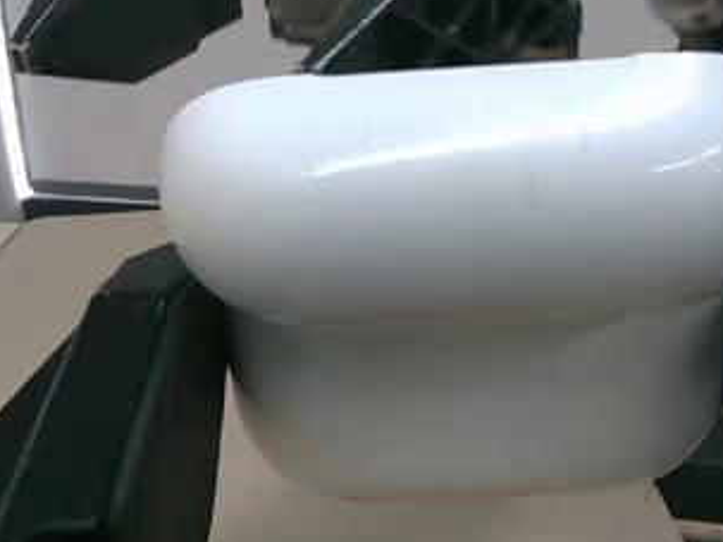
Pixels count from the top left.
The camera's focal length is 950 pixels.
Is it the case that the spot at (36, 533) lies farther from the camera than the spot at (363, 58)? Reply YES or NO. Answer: NO
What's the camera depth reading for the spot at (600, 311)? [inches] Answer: 3.2 inches
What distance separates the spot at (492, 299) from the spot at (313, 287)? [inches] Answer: 0.6 inches
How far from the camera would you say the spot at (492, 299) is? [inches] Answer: 3.1 inches
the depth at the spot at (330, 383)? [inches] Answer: 3.6 inches
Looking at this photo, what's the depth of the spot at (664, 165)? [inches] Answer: 2.9 inches
